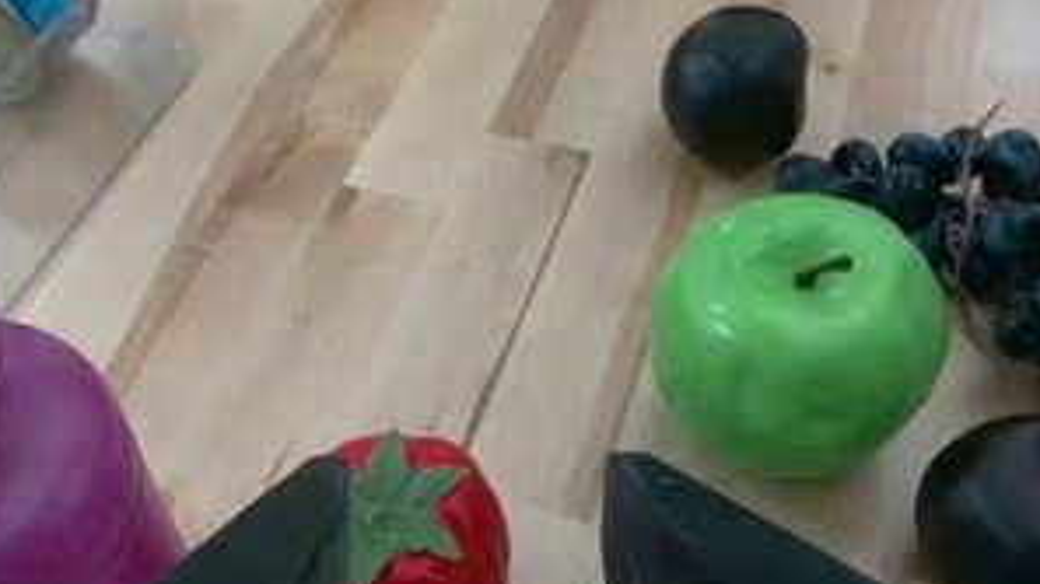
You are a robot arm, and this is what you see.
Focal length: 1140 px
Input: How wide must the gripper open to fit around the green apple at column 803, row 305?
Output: Around 0.08 m.
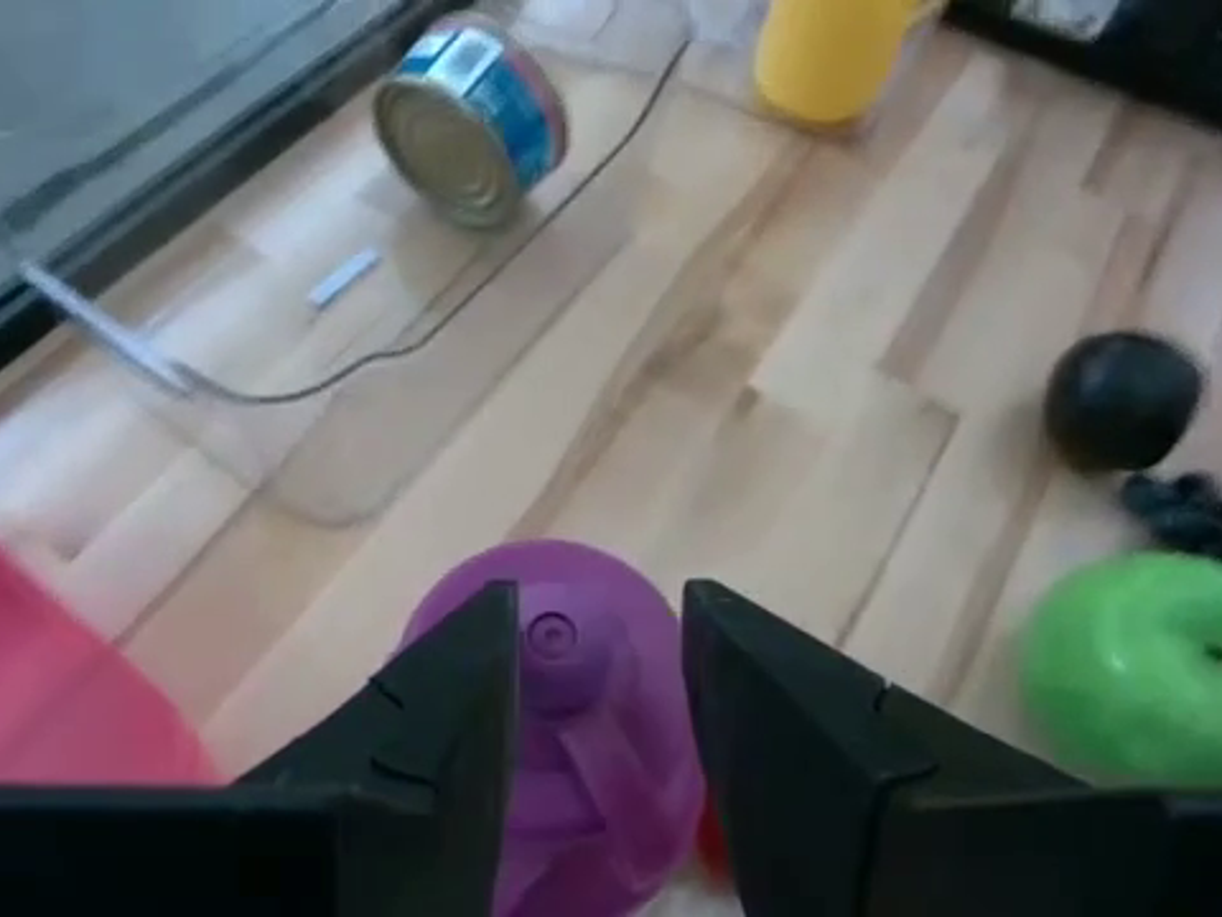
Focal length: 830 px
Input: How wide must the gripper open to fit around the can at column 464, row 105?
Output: Around 0.08 m.
